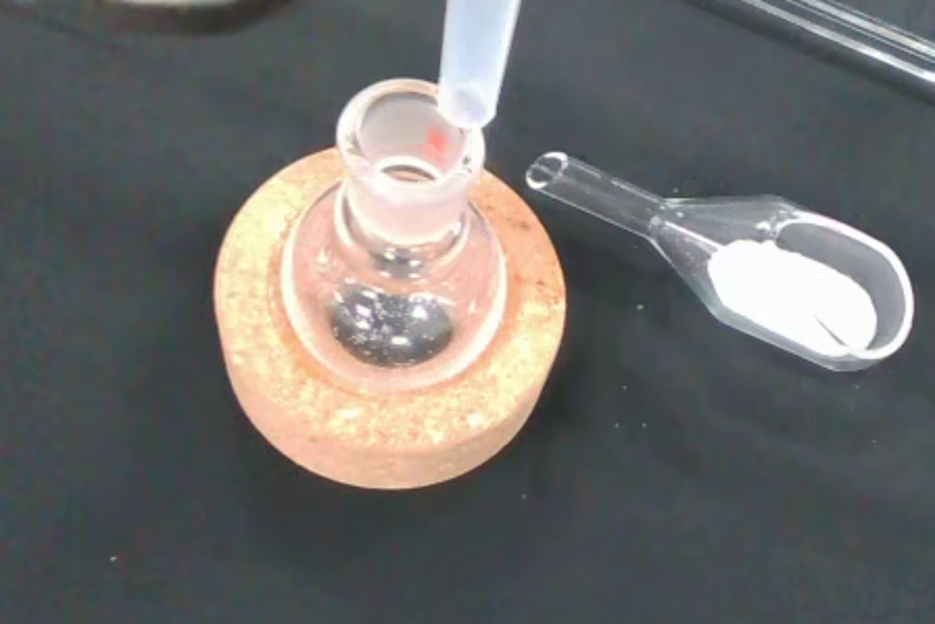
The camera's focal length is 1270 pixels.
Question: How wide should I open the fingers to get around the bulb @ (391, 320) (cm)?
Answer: The span of the bulb @ (391, 320) from edge to edge is 4.5 cm.

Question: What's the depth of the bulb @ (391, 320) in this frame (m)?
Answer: The z-distance from the camera to the bulb @ (391, 320) is 0.279 m.

